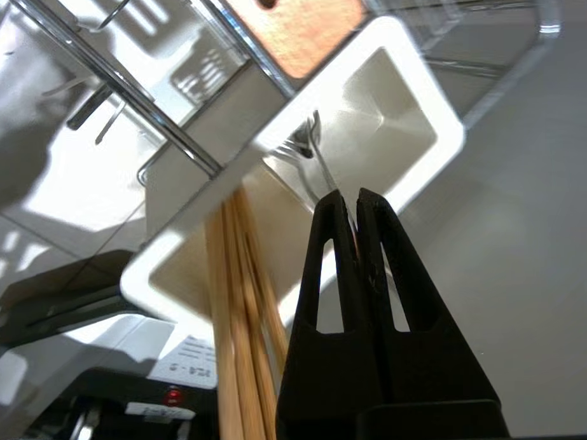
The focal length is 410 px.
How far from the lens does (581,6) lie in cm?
30.7

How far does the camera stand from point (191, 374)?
23.53 inches

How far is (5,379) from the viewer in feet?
1.707

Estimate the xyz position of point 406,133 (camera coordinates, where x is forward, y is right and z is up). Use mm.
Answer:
(222, 61, 47)

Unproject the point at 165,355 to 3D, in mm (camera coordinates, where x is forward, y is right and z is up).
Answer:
(573, -176, -187)

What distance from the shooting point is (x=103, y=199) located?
736 mm

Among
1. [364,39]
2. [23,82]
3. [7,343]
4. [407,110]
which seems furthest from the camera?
[23,82]

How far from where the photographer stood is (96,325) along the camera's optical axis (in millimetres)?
532

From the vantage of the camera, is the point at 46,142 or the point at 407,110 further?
the point at 46,142

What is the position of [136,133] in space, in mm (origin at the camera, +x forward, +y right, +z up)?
(736, -275, 151)

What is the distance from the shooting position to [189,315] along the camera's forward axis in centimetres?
19.3

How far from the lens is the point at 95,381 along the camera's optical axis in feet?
1.818

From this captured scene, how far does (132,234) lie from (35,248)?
0.493 feet

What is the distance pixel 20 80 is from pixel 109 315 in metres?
0.403

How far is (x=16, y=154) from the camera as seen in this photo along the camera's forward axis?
0.684m

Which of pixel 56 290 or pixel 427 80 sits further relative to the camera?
pixel 56 290

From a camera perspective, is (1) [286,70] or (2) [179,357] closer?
(1) [286,70]

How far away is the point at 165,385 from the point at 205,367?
5.9 cm

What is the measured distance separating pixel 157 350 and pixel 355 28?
20.41 inches

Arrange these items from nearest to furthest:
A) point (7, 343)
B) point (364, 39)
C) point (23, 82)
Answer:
point (364, 39) < point (7, 343) < point (23, 82)

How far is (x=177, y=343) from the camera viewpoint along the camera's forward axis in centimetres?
57.2

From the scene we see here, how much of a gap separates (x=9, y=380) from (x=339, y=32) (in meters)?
0.580
